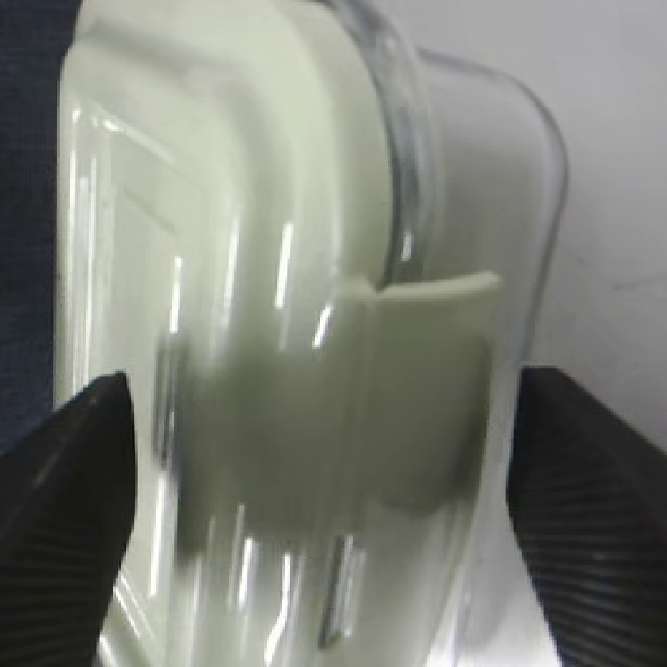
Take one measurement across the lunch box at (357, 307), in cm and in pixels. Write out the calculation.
Physical span ≈ 9.6 cm
Edges: (57, 302), (536, 310)
Span in pixels = √((536 - 57)² + (310 - 302)²) = 479 px
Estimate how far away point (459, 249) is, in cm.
10.6
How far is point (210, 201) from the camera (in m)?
0.104
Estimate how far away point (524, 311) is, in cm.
13.5
